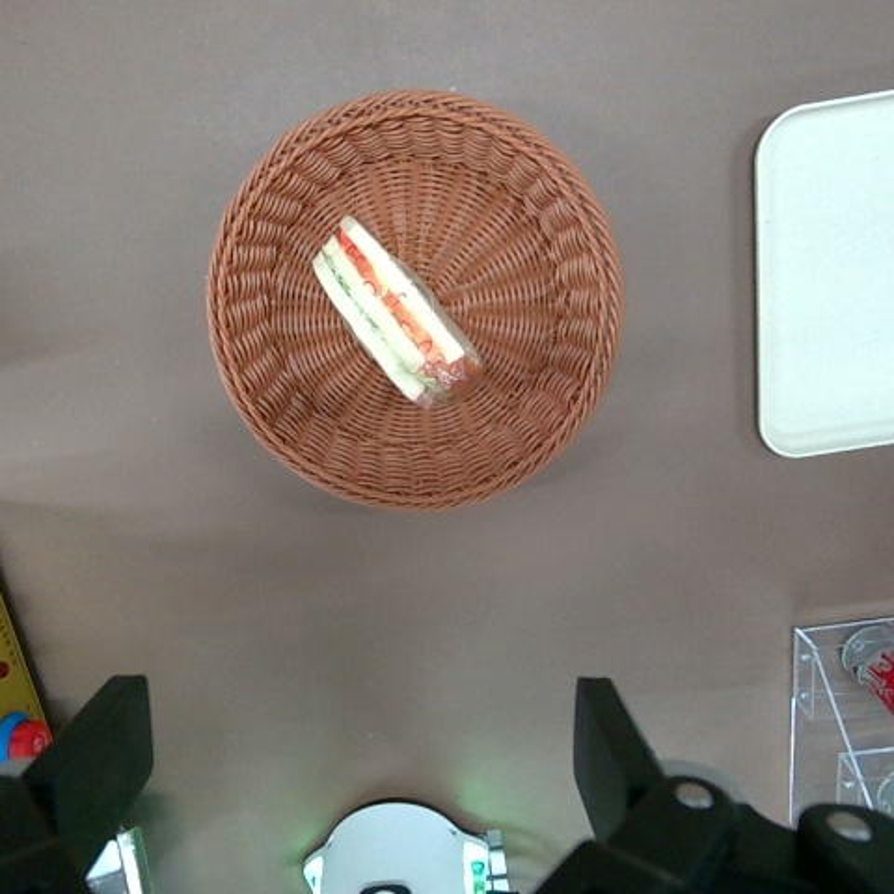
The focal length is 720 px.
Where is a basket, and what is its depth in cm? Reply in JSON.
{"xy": [285, 403], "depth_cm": 55.7}
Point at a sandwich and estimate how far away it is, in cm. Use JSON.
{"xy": [393, 313], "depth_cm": 46.7}
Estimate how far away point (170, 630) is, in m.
0.655
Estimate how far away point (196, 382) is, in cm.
58.1
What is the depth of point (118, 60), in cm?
50.7
